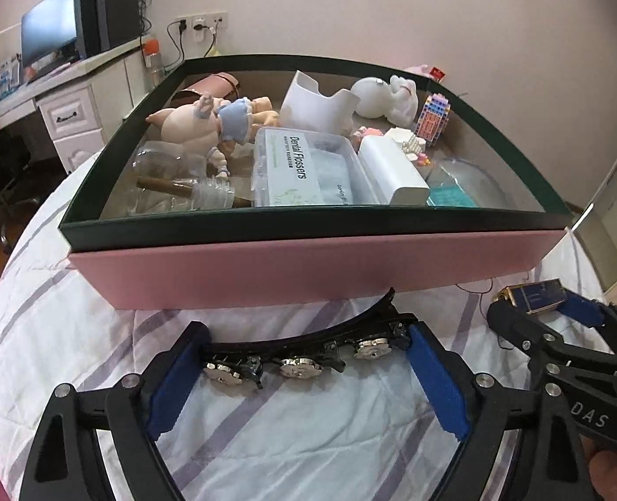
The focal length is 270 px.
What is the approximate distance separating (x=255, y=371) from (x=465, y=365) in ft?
0.254

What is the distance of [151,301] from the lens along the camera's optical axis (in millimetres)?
105

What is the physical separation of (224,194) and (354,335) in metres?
0.094

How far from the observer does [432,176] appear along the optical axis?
168mm

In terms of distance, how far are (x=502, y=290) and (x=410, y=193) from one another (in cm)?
8.0

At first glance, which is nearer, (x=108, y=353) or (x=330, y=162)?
(x=108, y=353)

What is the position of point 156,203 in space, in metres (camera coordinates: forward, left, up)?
(0.117, 0.075, 0.023)

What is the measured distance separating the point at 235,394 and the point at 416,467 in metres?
0.084

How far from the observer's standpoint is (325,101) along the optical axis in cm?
15.5

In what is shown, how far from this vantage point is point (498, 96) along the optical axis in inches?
43.09

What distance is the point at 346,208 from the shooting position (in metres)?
0.083

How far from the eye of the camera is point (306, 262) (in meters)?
0.098

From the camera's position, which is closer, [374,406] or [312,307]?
[374,406]

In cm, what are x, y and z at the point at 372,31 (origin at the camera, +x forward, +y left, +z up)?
(90.7, -29.5, 100.0)

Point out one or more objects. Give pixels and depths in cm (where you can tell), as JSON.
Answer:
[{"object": "pink box", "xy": [311, 269], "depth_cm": 10.2}, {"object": "pig doll", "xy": [197, 122], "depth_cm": 13.7}, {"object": "monitor", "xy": [48, 41]}, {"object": "black hair clip", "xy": [311, 350], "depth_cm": 10.4}, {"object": "white block", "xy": [392, 168], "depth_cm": 13.0}, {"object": "dental flosser case", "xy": [303, 168], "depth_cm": 12.4}]

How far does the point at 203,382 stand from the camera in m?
0.096

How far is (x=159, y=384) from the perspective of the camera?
2.60 inches

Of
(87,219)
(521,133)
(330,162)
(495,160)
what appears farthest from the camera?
(521,133)
